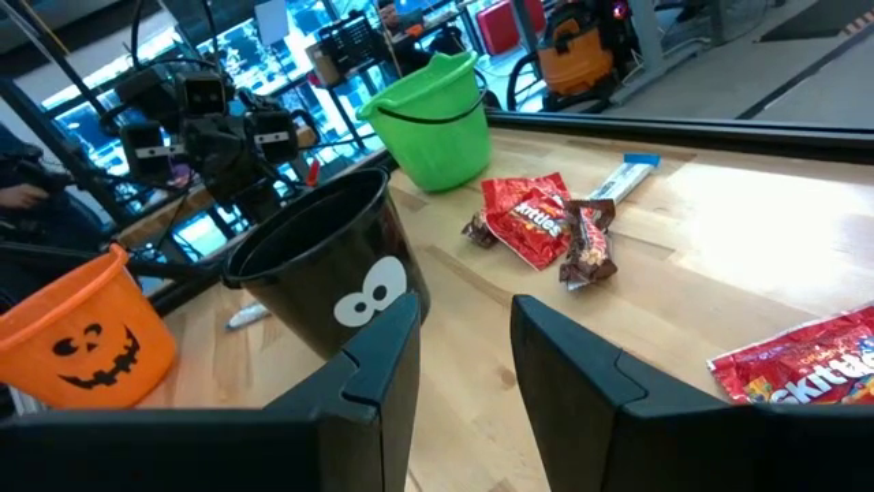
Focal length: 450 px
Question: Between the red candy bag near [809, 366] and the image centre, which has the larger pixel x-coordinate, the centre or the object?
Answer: The object.

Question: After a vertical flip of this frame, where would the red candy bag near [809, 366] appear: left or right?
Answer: Right.

